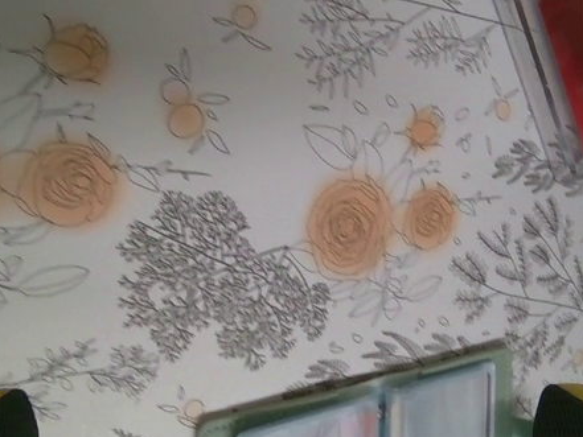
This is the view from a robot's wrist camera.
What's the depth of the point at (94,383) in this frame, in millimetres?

166

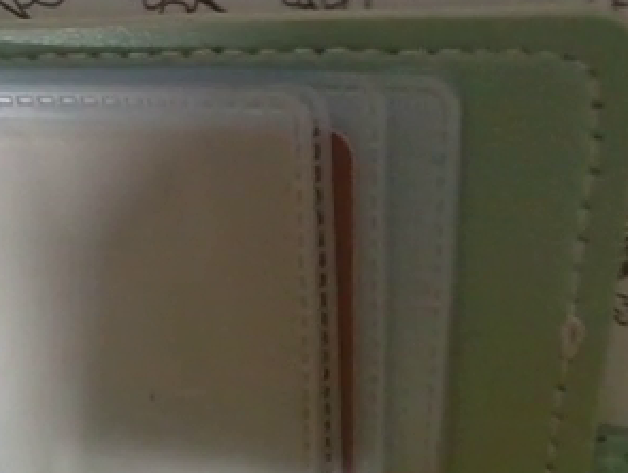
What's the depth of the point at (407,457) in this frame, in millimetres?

88

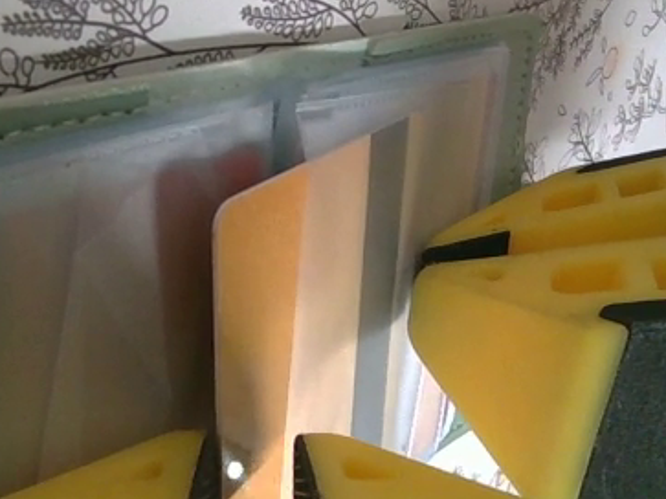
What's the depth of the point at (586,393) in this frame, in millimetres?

99

